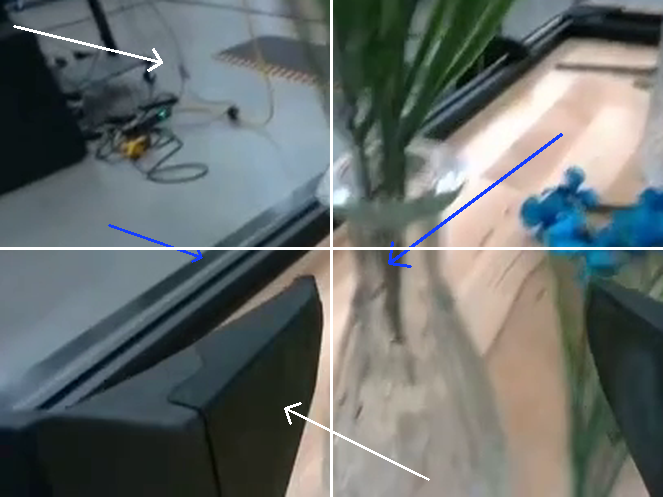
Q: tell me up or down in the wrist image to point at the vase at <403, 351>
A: down
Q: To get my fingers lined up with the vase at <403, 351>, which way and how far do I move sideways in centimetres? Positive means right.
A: -1.2
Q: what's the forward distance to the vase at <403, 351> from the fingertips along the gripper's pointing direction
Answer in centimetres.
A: 3.9
